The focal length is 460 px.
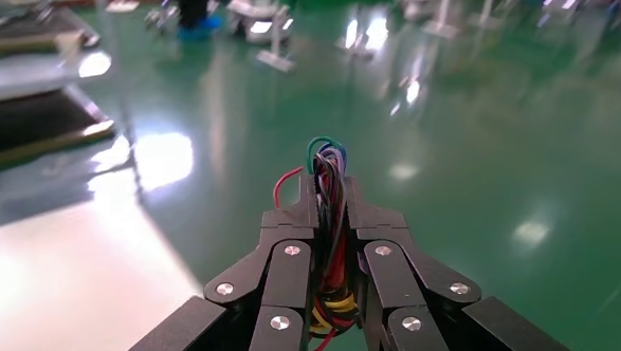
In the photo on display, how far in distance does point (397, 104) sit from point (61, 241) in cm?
276.4

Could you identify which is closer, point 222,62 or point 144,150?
point 144,150

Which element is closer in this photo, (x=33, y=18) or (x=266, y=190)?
(x=33, y=18)

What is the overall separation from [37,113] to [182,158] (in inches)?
32.95

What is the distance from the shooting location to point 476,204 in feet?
7.49

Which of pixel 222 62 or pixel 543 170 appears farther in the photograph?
pixel 222 62

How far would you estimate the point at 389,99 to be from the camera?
340.9 cm

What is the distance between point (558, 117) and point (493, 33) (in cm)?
225.7

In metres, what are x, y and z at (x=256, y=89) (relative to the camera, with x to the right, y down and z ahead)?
(-0.407, -0.645, 3.469)

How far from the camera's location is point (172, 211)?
6.927ft

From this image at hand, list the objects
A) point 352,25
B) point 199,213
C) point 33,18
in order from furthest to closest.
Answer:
point 352,25, point 199,213, point 33,18

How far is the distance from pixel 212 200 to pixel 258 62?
84.96 inches

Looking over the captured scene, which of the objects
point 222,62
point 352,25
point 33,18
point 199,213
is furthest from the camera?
point 352,25

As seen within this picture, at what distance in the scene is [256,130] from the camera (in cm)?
286.3

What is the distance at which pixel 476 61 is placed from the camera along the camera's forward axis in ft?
14.04

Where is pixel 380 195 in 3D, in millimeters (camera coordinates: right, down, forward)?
(350, 100, 2338)

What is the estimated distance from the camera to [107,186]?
5.505 feet

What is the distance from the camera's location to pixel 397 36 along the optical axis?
4.92 meters

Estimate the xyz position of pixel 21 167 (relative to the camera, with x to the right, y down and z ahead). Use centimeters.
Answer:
(-99.7, -2.7, 155.9)

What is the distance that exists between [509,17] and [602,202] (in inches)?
164.56

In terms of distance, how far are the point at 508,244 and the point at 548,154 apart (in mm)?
1003

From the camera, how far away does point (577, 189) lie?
2.44m

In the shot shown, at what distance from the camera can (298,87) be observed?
3566 mm
